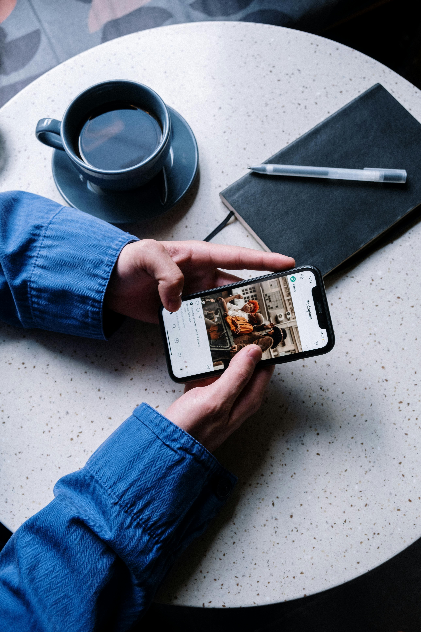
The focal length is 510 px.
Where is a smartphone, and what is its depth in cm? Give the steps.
Position in the image: (249, 322)
Endpoints: (164, 345), (327, 303)
Span in pixels = √((327 − 164)² + (345 − 303)²) = 168 px
Real span ≈ 15.0 cm
Distance = focal length × real span / span in pixels = 510 × 15.0 / 168 = 45.5 cm
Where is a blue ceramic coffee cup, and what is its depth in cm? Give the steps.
Position in the image: (106, 100)
Endpoints: (36, 126), (170, 140)
Span in pixels = √((170 − 36)² + (140 − 126)²) = 135 px
Real span ≈ 11.9 cm
Distance = focal length × real span / span in pixels = 510 × 11.9 / 135 = 45.0 cm
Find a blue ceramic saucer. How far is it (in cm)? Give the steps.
Position in the image: (137, 197)
Endpoints: (65, 201), (198, 163)
Span in pixels = √((198 − 65)² + (201 − 163)²) = 138 px
Real span ≈ 13.4 cm
Distance = focal length × real span / span in pixels = 510 × 13.4 / 138 = 49.5 cm
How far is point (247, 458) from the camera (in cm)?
45.6
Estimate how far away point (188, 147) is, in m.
0.503
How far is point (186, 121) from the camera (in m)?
0.519
